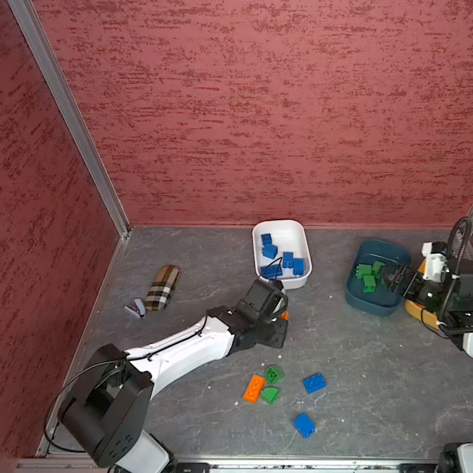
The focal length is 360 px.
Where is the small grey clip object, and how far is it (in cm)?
(137, 310), 100.9 cm
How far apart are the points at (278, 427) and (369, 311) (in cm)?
40.1
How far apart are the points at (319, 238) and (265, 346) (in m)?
0.525
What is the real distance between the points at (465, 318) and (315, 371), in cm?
40.5
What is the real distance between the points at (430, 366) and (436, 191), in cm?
55.2
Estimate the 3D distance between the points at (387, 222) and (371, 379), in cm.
58.1
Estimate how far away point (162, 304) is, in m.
1.016
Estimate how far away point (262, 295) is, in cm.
68.8
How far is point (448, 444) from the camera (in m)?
0.697
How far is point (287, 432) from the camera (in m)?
0.829
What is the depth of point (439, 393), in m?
0.887
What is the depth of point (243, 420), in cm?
84.7
